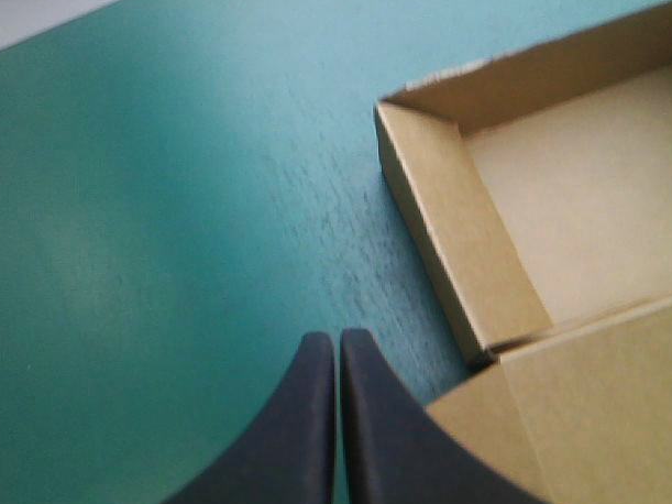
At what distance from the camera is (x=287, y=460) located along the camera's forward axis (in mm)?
72

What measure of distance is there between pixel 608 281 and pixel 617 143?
11.4 cm

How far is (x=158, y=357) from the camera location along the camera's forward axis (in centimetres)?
43.8

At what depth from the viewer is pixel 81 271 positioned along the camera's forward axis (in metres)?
0.468

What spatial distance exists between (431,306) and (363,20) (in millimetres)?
281

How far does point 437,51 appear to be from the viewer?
492mm

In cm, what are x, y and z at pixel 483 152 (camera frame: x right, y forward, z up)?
(12.2, 45.1, 8.3)

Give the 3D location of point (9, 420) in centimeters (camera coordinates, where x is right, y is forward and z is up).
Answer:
(-25.8, 43.8, -13.3)

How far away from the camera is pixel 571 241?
426mm

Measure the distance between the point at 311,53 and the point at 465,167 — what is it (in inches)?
7.68

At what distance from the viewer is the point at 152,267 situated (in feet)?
1.514

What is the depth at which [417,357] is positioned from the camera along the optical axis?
0.416 m

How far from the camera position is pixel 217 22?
52.9 cm

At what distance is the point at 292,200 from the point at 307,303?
9.1cm

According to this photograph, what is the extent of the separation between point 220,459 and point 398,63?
471 millimetres

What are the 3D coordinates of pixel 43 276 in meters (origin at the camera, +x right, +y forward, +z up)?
(-0.251, 0.470, -0.021)

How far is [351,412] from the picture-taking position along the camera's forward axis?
0.306 ft

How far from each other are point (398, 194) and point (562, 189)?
136 millimetres
